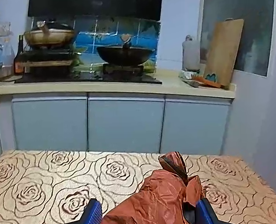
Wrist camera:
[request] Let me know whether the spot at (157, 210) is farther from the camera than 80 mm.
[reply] Yes.
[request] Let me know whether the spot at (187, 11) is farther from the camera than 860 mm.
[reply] Yes.
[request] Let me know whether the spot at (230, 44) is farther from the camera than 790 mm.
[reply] Yes.
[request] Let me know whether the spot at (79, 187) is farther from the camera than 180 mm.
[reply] Yes.
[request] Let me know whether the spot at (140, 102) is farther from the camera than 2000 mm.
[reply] No.
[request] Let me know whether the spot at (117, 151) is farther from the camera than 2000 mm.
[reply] No.
